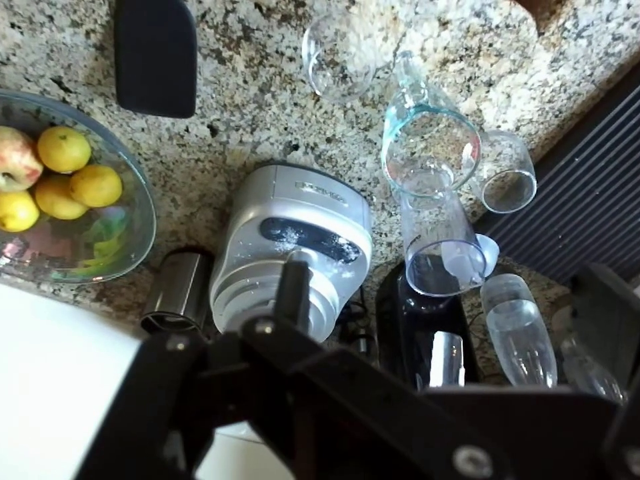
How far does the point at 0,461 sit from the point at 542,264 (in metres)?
0.806

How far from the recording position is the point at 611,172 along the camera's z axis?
68.1 cm

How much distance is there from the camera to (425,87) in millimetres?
526

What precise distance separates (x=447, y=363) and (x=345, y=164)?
0.319 metres

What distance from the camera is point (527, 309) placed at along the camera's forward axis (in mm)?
774

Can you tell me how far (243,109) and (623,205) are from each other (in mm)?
580

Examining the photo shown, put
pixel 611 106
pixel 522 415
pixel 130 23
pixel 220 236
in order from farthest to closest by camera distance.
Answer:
pixel 220 236 → pixel 611 106 → pixel 130 23 → pixel 522 415

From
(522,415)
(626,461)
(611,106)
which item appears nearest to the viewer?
(626,461)

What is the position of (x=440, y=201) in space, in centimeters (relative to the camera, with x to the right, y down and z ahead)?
(16.3, -5.2, 65.2)

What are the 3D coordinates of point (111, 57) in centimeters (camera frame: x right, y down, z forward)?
(-25.3, -22.3, 61.5)

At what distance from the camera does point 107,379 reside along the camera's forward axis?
718 millimetres

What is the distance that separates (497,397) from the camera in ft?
0.304

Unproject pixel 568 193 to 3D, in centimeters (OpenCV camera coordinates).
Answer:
(37.0, -7.0, 70.6)

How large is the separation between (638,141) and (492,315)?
336 millimetres

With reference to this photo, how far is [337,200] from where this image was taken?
2.189 ft

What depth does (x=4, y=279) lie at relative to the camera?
0.730 metres

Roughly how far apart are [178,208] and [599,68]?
623 millimetres

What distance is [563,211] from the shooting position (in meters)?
0.728

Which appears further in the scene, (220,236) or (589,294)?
(220,236)

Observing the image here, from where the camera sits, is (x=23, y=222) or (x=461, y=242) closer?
(x=461, y=242)

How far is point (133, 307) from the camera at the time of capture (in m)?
0.790

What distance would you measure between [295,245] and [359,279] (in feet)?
0.355

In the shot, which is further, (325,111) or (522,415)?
(325,111)
